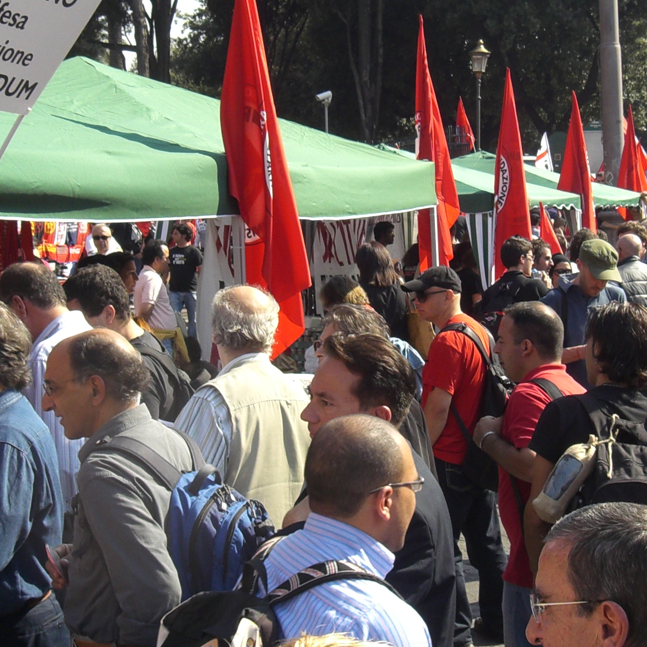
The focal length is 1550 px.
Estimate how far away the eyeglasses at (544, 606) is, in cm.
183.0
